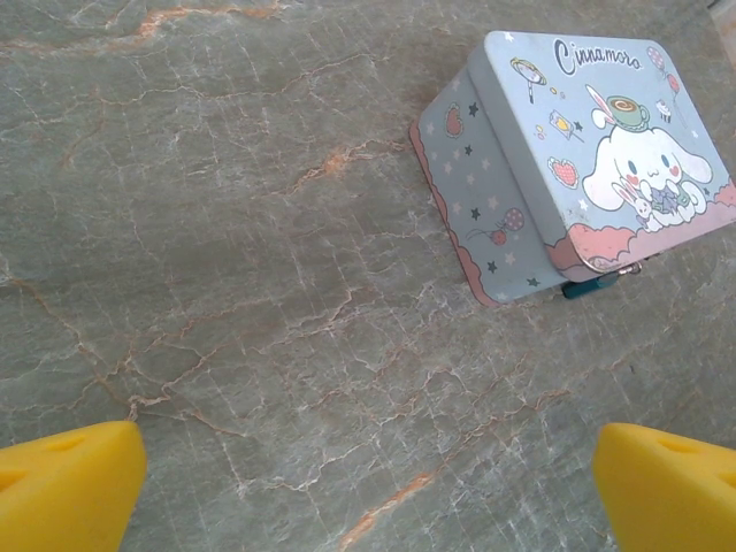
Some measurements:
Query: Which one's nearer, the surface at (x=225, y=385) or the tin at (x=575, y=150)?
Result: the surface at (x=225, y=385)
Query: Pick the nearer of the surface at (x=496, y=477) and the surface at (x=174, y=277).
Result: the surface at (x=174, y=277)
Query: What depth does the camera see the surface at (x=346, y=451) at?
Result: 20.2 centimeters
